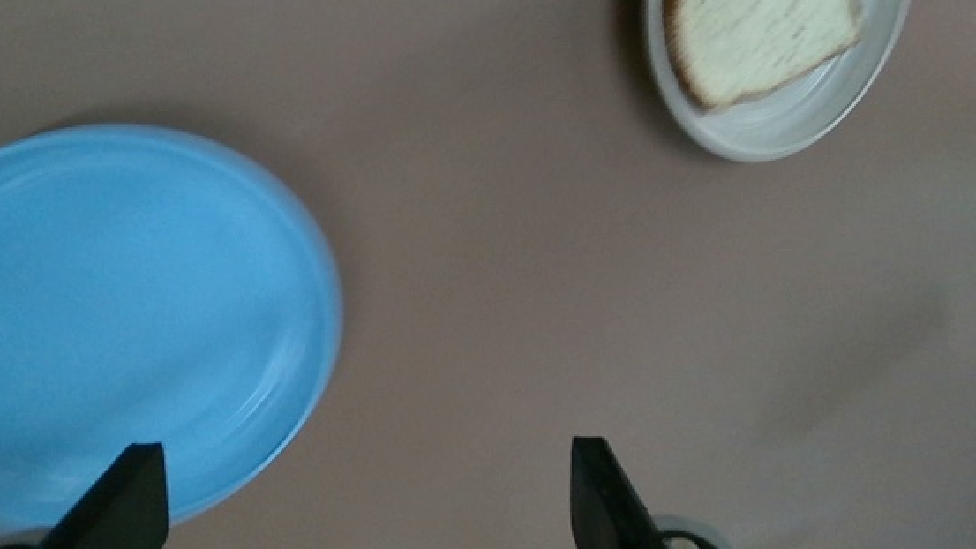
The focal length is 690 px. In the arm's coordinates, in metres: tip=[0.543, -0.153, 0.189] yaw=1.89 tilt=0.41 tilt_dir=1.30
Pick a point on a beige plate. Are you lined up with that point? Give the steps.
Beige plate: at (765, 129)
Spot straight below the gripper: (264, 220)
Offset right in the picture ≈ 0.308 m
Offset up in the picture ≈ 0.014 m
Picture right, in the arm's axes = (cos(yaw), sin(yaw)) = (cos(1.89), sin(1.89)) = (-0.314, 0.949)
Picture up, in the arm's axes = (-sin(yaw), cos(yaw)) = (-0.949, -0.314)
Move = offset right × picture right + offset up × picture up = 0.308 × (-0.314, 0.949) + 0.014 × (-0.949, -0.314) = (-0.110, 0.288) m
Goal = tip + move = (0.543, -0.153) + (-0.110, 0.288) = (0.433, 0.135) m
Distance to move = √((-0.110)² + 0.288²) = 0.308 m
Lined up (within 0.02 m)? 0.308 ≥ 0.02, so no
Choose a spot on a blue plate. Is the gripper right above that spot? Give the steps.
Blue plate: at (76, 315)
Spot straight below the gripper: (264, 220)
Offset right in the picture ≈ -0.088 m
Offset up in the picture ≈ -0.035 m
Picture right, in the arm's axes = (cos(yaw), sin(yaw)) = (cos(1.89), sin(1.89)) = (-0.314, 0.949)
Picture up, in the arm's axes = (-sin(yaw), cos(yaw)) = (-0.949, -0.314)
Move = offset right × picture right + offset up × picture up = -0.088 × (-0.314, 0.949) + (-0.035) × (-0.949, -0.314) = (0.061, -0.073) m
Goal = tip + move = (0.543, -0.153) + (0.061, -0.073) = (0.604, -0.226) m
Distance to move = √(0.061² + (-0.073)²) = 0.095 m
Lined up (within 0.02 m)? 0.095 ≥ 0.02, so no
